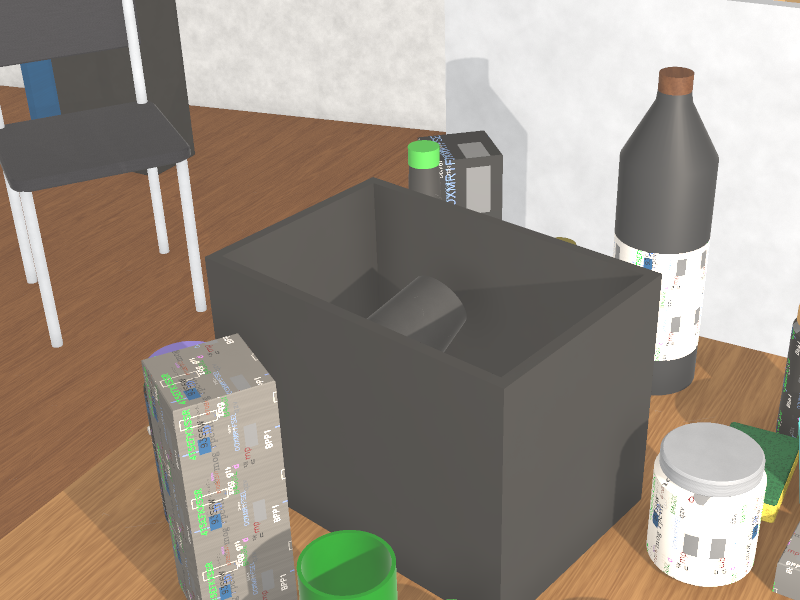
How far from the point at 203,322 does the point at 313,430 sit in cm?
214.2

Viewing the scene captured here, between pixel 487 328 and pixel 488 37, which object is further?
pixel 488 37

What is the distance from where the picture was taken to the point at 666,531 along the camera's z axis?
2.896 feet

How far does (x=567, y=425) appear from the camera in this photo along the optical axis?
83.7 cm

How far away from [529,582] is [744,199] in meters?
0.67

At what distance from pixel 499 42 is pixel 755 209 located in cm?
37.4

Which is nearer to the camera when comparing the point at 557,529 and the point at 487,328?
the point at 557,529

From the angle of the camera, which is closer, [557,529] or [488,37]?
[557,529]

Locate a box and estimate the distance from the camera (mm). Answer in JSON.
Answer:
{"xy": [222, 471], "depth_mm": 794}

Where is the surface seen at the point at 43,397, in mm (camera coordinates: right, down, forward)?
(-846, 231, 2733)

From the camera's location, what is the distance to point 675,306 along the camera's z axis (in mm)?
1072

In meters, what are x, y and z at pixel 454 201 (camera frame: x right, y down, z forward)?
(0.055, -0.100, 1.166)

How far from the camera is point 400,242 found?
1.05 meters

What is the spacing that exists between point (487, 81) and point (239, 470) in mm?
813

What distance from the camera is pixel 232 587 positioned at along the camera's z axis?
2.773 ft

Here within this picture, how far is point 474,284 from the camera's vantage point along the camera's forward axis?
3.302ft

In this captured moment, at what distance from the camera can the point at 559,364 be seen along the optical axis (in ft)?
2.62

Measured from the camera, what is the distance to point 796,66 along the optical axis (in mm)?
1267

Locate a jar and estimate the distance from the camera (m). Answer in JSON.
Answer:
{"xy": [706, 504], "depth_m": 0.849}
